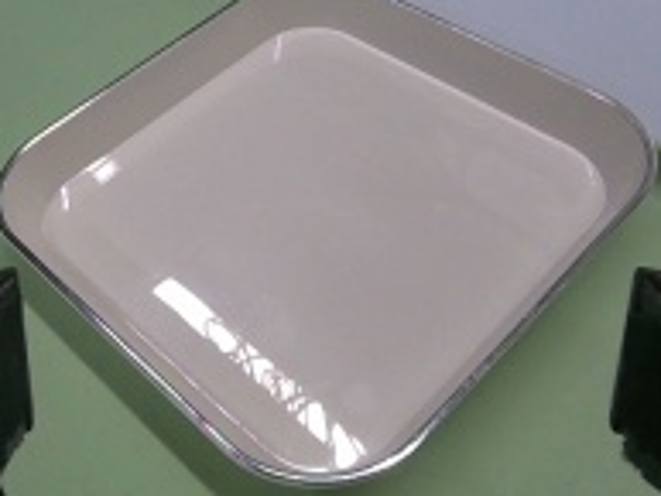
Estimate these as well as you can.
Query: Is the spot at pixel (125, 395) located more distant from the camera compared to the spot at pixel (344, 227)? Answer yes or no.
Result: no
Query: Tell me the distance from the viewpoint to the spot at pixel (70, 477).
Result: ~180 millimetres
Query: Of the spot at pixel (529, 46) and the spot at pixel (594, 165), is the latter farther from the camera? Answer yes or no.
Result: no
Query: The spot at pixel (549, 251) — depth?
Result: ~215 millimetres
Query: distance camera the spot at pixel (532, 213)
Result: ~224 millimetres
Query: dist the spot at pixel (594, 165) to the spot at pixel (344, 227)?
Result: ~77 millimetres
